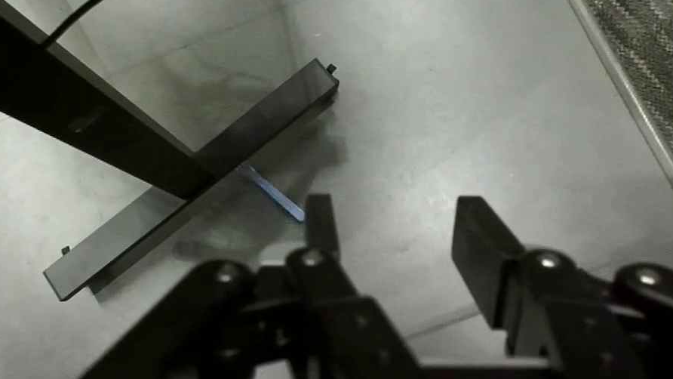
**Question:** Less than 500 millimetres from the camera: is that where the point at (668,154) is? Answer yes or no.
**Answer:** no

**Question:** Guess how far the point at (204,82) is from the lens. In mm, please.
**Answer:** 1024 millimetres

**Question:** What is the direct line distance between the point at (253,280) and the point at (265,0)? In mm, please.
**Answer:** 1009 millimetres

**Question:** How far away does the point at (557,196) sit from the point where this was shot? In mm, please.
**Answer:** 926 millimetres

**Question:** Camera distance of the point at (265,0)? In mm, please.
**Answer:** 1045 millimetres

**Question:** What's the depth of the point at (253,280) in this frame? In mm, please.
**Answer:** 120 millimetres

**Question:** Can you tell me which is farther away, the point at (252,231) or the point at (575,283)?
**Answer:** the point at (252,231)

**Question:** Between the point at (557,196) and the point at (668,154), what's the distance? In mm, please.
**Answer:** 189 millimetres

